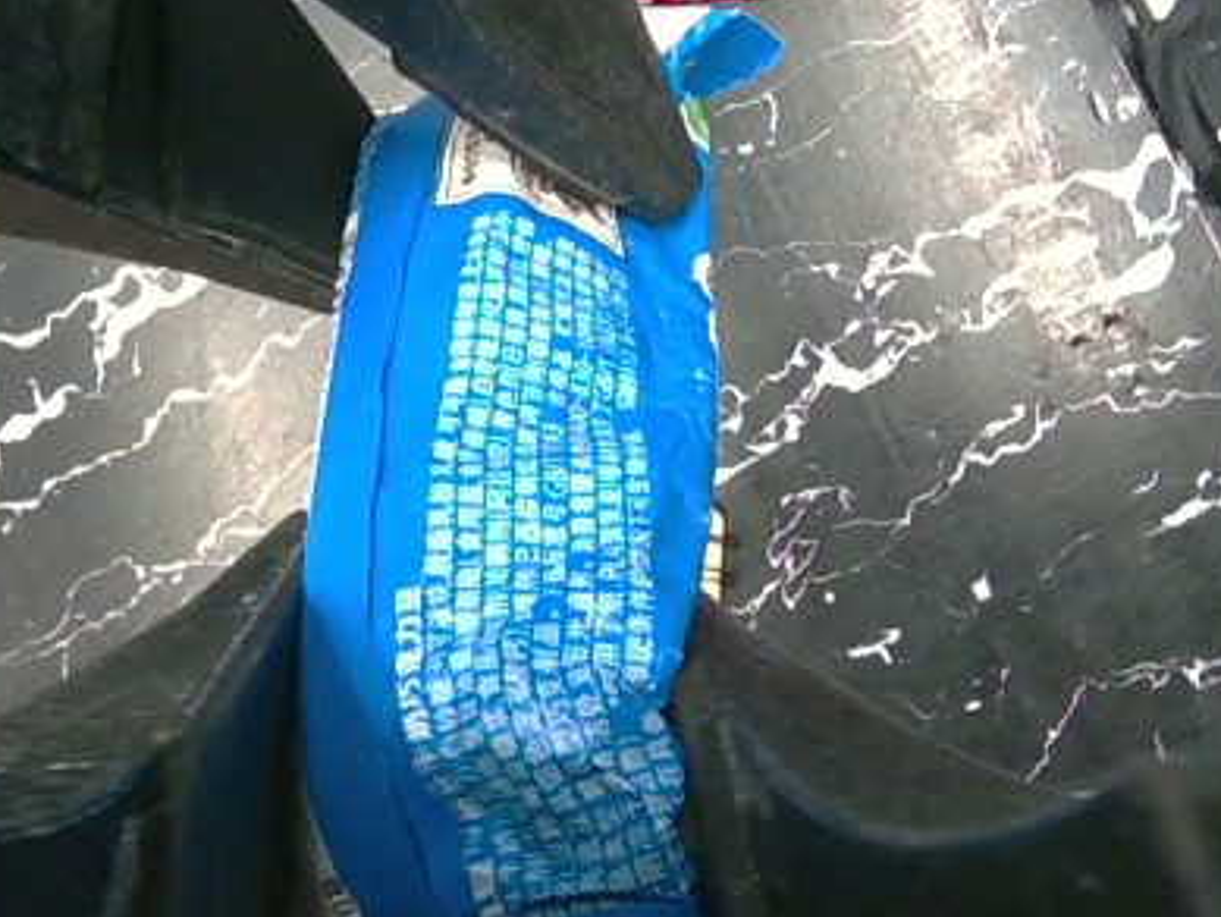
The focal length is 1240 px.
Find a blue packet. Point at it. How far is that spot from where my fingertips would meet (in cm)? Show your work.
Where the fingertips would meet: pixel (470, 557), depth: about 14.9 cm
Blue packet: pixel (510, 519), depth: about 10.5 cm
Ahead = object depth - fingertip depth = 10.5 - 14.9 = -4.4 cm
Right of the fingertips: about 0.4 cm
Down from the fingertips: about -0.9 cm
Straight-line distance = sqrt(ahead^2 + right^2 + down^2) = sqrt((-4.4)^2 + 0.4^2 + (-0.9)^2) = 4.5 cm
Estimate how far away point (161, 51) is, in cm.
13.7
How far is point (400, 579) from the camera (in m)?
0.103
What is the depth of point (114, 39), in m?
0.132
